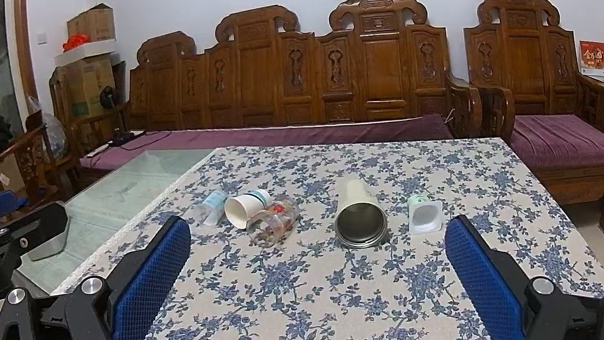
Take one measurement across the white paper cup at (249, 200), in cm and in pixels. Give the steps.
Actual size ≈ 9.7 cm
Endpoints: (229, 220), (261, 189)
Apparent size = sqrt((261 - 229)^2 + (220 - 189)^2) = 45 px
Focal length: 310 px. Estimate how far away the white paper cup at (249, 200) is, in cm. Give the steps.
Distance = focal length * actual size / apparent size = 310 * 9.7 / 45 = 66.8 cm
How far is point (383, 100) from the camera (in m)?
1.599
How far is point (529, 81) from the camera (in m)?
1.393
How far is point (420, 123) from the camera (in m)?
1.459
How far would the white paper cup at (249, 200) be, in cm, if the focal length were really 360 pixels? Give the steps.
Distance = focal length * actual size / apparent size = 360 * 9.7 / 45 = 77.6 cm
